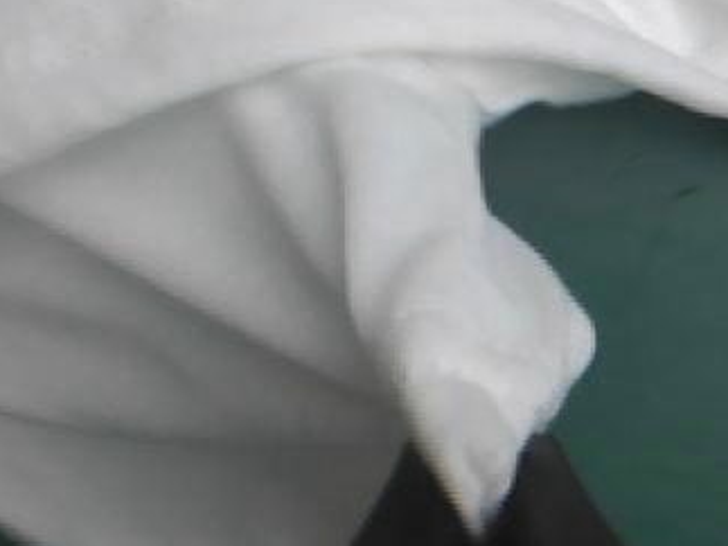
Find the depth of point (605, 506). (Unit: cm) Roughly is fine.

23 cm.

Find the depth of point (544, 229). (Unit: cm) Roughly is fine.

22 cm.

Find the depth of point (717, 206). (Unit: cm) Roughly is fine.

22 cm.

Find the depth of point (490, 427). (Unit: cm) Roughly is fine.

11 cm.

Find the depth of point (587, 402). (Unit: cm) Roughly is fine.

22 cm.

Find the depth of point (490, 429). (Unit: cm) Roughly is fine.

11 cm.

